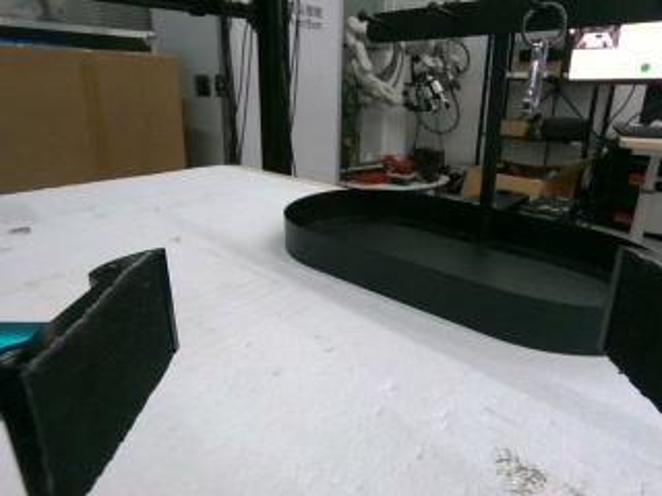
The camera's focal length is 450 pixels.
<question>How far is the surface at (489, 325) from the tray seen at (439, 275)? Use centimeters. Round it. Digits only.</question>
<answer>4</answer>
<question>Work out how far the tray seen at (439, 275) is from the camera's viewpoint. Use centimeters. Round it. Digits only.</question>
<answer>27</answer>
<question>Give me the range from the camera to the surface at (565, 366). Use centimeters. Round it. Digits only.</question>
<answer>22</answer>
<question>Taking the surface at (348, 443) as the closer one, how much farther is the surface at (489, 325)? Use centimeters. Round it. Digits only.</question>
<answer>7</answer>
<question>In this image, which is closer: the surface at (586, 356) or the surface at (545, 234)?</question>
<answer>surface at (586, 356)</answer>
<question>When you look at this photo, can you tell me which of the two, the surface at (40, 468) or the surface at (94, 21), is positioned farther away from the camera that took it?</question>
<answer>surface at (94, 21)</answer>
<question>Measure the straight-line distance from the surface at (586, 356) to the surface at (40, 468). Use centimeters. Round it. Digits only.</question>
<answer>25</answer>
